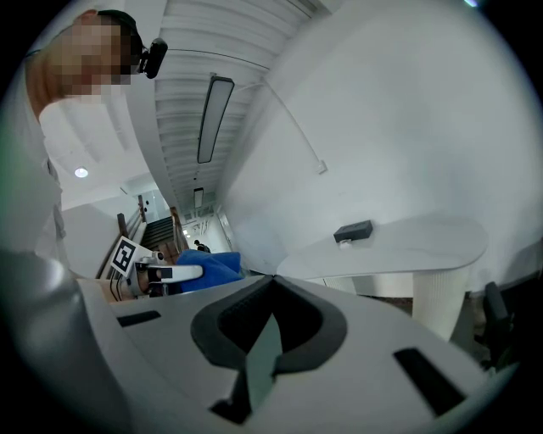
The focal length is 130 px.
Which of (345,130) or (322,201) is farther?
(322,201)

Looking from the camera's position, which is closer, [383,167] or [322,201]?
[383,167]

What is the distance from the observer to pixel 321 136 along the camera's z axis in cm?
87.4

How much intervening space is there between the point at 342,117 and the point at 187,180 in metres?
2.949

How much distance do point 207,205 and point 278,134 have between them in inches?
131.94

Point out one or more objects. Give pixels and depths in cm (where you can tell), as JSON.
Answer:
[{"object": "long light fixture", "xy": [211, 119], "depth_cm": 103.8}, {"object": "ribbed ceiling", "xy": [246, 33]}]

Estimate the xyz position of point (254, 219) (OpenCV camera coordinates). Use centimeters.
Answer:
(-29.1, 7.5, 214.4)

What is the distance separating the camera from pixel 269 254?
2.127m

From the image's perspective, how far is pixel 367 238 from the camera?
2.189 ft

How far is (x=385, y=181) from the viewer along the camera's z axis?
639mm

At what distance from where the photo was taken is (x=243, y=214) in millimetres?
2486

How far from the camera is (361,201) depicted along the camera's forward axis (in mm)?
797

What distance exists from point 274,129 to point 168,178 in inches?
79.08

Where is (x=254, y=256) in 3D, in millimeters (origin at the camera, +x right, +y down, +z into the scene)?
(-369, 892, 2658)

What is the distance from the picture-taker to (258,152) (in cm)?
155.4

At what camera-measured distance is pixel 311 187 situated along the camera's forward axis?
3.629 feet

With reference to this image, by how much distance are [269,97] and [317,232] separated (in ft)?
5.014

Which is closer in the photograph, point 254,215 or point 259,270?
point 254,215
